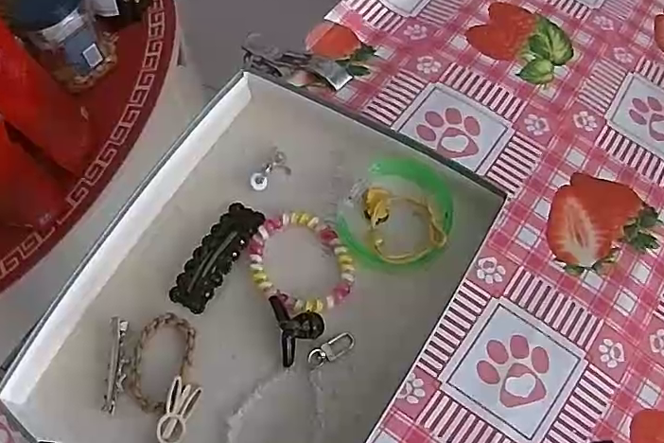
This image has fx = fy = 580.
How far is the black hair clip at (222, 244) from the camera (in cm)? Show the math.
Actual size: about 7.8 cm
Endpoints: (182, 305), (248, 207)
Size in pixels = sqrt((248 - 182)^2 + (305 - 207)^2) = 118 px
Distance = focal length * actual size / size in pixels = 580 * 7.8 / 118 = 38.3 cm
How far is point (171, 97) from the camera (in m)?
0.723
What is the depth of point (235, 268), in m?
0.375
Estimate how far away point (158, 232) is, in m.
0.390
